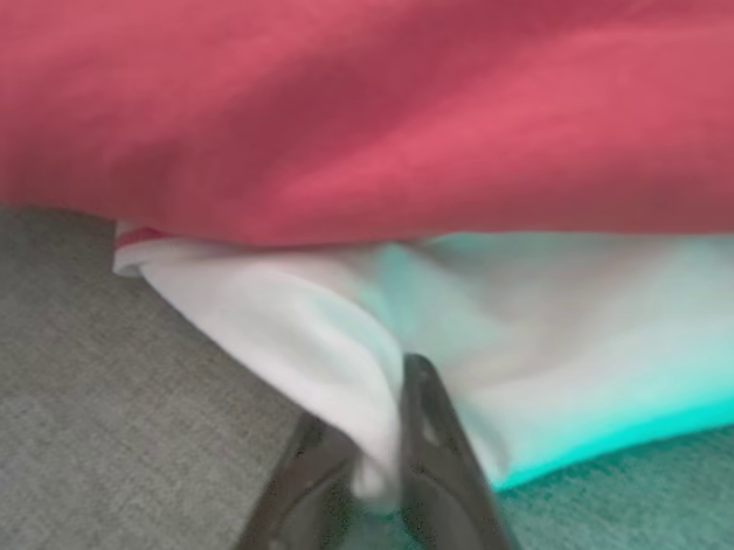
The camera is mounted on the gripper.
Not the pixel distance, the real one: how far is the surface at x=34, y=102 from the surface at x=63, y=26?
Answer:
0.014 m.
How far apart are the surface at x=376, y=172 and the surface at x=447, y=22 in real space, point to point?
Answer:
0.027 m.
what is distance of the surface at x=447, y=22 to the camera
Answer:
0.095 m.
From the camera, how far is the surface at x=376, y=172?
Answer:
0.092 m.
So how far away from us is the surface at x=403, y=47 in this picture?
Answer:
0.094 m.
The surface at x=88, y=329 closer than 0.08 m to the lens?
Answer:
No.
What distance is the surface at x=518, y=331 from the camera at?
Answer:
0.096 m.
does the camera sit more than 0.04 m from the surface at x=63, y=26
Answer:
Yes.
